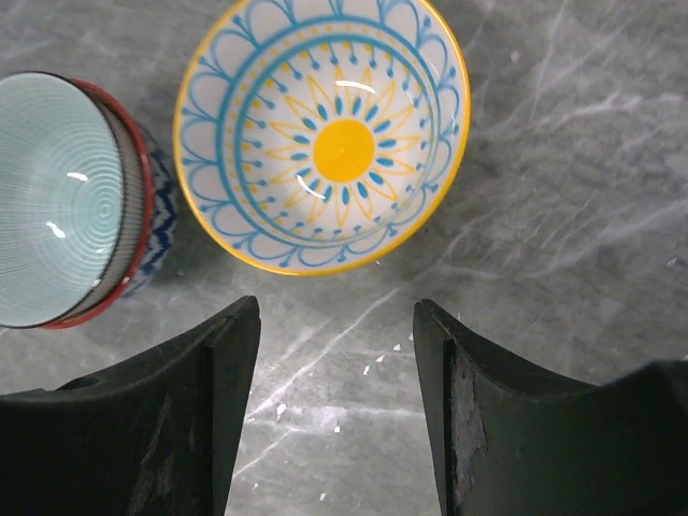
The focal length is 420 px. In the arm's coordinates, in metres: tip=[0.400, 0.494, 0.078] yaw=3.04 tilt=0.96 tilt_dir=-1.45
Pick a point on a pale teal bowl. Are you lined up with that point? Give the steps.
Pale teal bowl: pixel (60, 167)
Spot straight below the gripper: (383, 295)
Offset right in the picture ≈ -0.155 m
Offset up in the picture ≈ 0.062 m
Picture right, in the arm's axes = (cos(yaw), sin(yaw)) = (cos(3.04), sin(3.04)) = (-0.995, 0.101)
Picture up, in the arm's axes = (-sin(yaw), cos(yaw)) = (-0.101, -0.995)
Move = offset right × picture right + offset up × picture up = -0.155 × (-0.995, 0.101) + 0.062 × (-0.101, -0.995) = (0.148, -0.077) m
New position = tip + move = (0.400, 0.494) + (0.148, -0.077) = (0.548, 0.417) m
Distance to move = √(0.148² + (-0.077)²) = 0.167 m
Lined up (within 0.02 m)? 0.167 ≥ 0.02, so no
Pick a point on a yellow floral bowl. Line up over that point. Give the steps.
Yellow floral bowl: pixel (324, 110)
Spot straight below the gripper: (383, 295)
Offset right in the picture ≈ -0.027 m
Offset up in the picture ≈ 0.091 m
Picture right, in the arm's axes = (cos(yaw), sin(yaw)) = (cos(3.04), sin(3.04)) = (-0.995, 0.101)
Picture up, in the arm's axes = (-sin(yaw), cos(yaw)) = (-0.101, -0.995)
Move = offset right × picture right + offset up × picture up = -0.027 × (-0.995, 0.101) + 0.091 × (-0.101, -0.995) = (0.018, -0.093) m
New position = tip + move = (0.400, 0.494) + (0.018, -0.093) = (0.418, 0.401) m
Distance to move = √(0.018² + (-0.093)²) = 0.095 m
Lined up before moving (within 0.02 m)? 0.095 ≥ 0.02, so no
